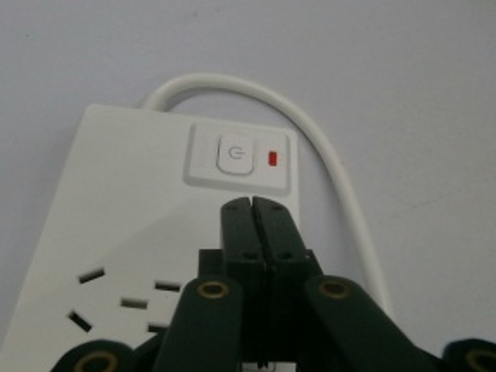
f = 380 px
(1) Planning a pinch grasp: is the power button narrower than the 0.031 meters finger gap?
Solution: Yes
